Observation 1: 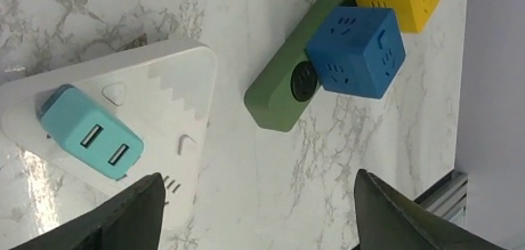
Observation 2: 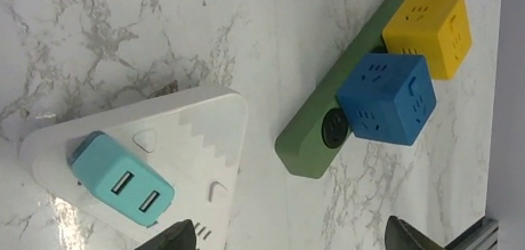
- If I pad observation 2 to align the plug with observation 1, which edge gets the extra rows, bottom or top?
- bottom
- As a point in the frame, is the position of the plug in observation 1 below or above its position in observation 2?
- above
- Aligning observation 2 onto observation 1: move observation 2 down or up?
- up
